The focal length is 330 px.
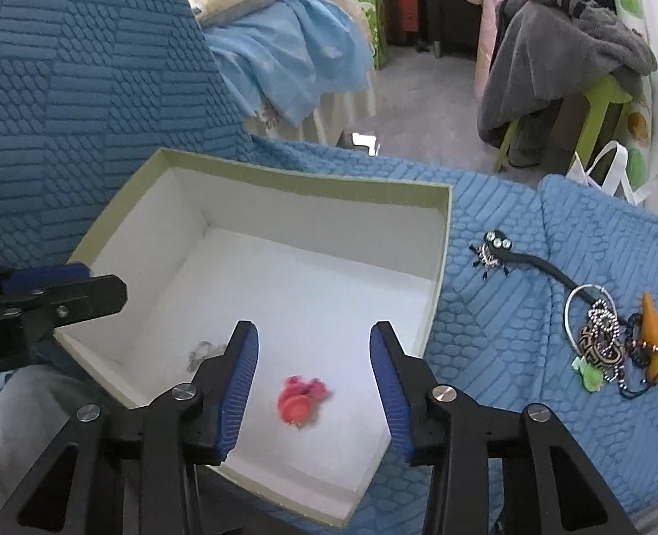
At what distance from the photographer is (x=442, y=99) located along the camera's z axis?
107.1 centimetres

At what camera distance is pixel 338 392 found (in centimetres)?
22.8

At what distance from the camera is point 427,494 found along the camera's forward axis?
0.179 meters

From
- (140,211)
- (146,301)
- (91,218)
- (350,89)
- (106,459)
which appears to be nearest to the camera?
(106,459)

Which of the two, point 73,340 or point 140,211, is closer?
point 73,340

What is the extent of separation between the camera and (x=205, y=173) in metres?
0.241

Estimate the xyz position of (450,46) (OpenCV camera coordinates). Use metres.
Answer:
(0.592, -1.015, 1.209)

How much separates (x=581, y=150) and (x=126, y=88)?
2.709 ft

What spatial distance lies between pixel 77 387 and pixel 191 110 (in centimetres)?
29.0

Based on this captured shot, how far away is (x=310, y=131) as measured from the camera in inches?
24.18

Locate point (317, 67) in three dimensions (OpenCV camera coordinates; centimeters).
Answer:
(-1.7, -36.6, 52.6)

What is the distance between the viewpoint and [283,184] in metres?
0.213

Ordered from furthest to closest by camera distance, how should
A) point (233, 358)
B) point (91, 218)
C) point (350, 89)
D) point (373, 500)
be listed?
point (350, 89) > point (91, 218) > point (373, 500) > point (233, 358)

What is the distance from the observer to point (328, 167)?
356mm

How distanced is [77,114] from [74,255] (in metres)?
0.113

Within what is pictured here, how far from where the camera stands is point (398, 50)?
132.9cm

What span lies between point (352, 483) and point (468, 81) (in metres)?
1.426

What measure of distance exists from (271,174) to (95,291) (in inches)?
5.21

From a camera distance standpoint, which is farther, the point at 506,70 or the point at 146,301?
the point at 506,70

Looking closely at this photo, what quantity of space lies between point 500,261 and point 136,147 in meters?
0.337

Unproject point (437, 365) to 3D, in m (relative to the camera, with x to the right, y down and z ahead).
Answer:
(0.081, 0.073, 0.228)

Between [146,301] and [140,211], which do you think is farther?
[146,301]

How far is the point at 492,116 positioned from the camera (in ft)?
2.448
